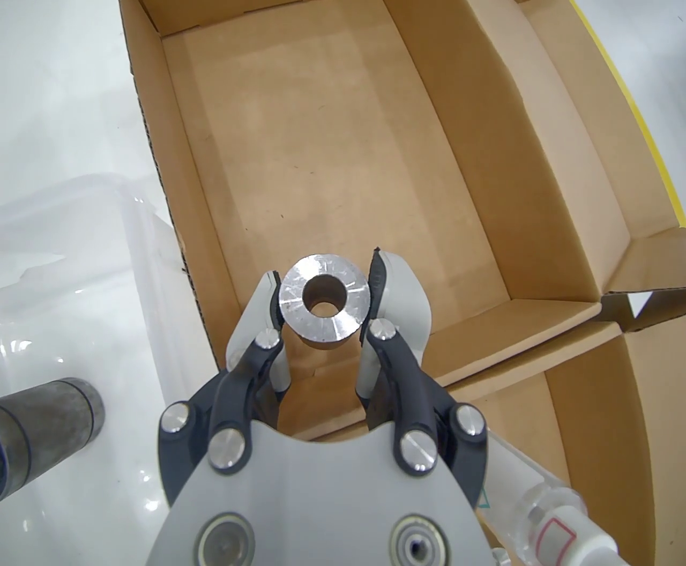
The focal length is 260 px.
Which sits further from the lens, the spot at pixel column 493, row 227 or the metal bushing at column 348, row 315? spot at pixel column 493, row 227
depth from camera for the spot at pixel column 351, row 184
I need it in cm. No need to be exact. Just the number. 20
Please report the distance between the lens and the spot at pixel column 601, row 227. I need it in cm. No need to be exact. Just the number. 16
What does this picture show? A two-fingered gripper holds a shiny metal ring over an open cardboard box.
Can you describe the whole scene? Seen from above, a grey and black gripper grasps a silver ring-shaped metal part above an empty-looking cardboard box. To the left, a translucent plastic container holds a dark metal cylinder. At the lower right, another cardboard box holds a clear bottle with a white top.
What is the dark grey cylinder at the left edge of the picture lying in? A clear plastic bin
